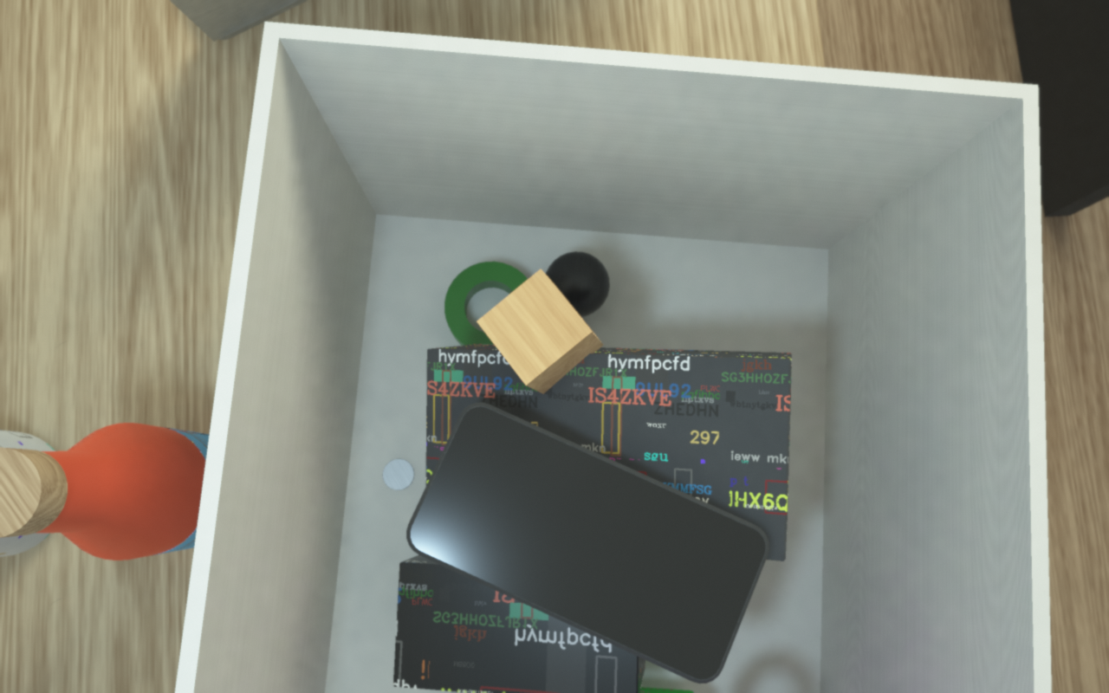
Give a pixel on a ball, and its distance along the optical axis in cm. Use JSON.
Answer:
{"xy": [580, 281], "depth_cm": 49.9}

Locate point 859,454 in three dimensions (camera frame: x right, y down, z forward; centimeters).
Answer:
(16.7, 5.9, 47.3)

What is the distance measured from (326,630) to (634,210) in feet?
0.975

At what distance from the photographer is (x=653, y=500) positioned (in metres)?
0.363

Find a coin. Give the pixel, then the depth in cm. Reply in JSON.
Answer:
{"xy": [398, 474], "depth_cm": 51.5}

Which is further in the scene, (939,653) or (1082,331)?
(1082,331)

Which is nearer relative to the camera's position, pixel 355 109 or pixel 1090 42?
pixel 355 109

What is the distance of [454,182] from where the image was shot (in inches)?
18.64

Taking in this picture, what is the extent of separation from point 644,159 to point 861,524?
0.226 metres

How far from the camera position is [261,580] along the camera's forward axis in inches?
14.04

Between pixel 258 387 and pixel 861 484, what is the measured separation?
1.037ft

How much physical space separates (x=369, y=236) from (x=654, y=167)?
190mm

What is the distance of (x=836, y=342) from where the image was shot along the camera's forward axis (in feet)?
1.710

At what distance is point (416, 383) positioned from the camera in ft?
1.725

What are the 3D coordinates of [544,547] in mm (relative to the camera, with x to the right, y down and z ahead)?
(-4, 84, 359)

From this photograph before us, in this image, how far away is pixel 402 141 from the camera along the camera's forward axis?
0.421m

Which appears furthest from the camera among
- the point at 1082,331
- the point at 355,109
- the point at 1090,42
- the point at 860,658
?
the point at 1082,331

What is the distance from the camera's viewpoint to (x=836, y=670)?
482 mm

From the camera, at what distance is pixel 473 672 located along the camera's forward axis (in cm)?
42.6
